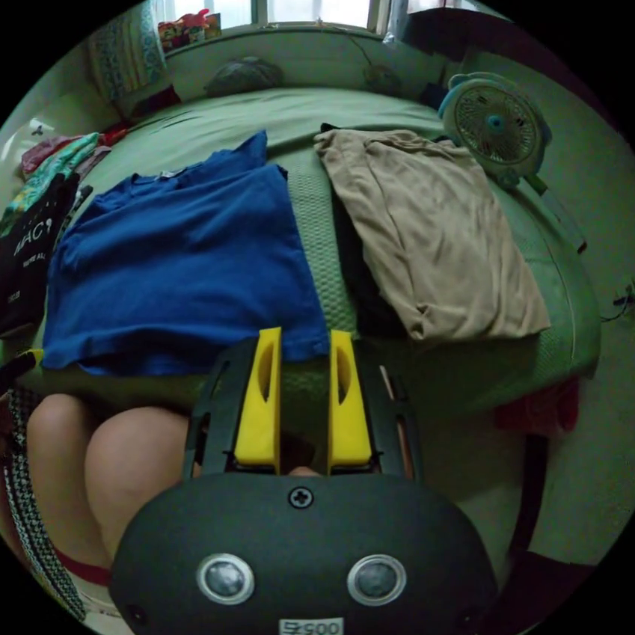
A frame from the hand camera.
In this image, the depth of pixel (313,248) is roughly 0.25 m.
The camera depth at pixel (436,323) is 0.16 m.
In camera coordinates, pixel (387,161) has a depth of 0.27 m.
In this image, the depth of pixel (486,302) is roughly 0.19 m.
Measured in 3D, the distance from pixel (313,248) to pixel (344,201) is 0.07 m.
Between pixel (461,295) and pixel (344,201), the object deeper in the scene is pixel (344,201).
Pixel (457,192) sits 0.27 m from the camera.
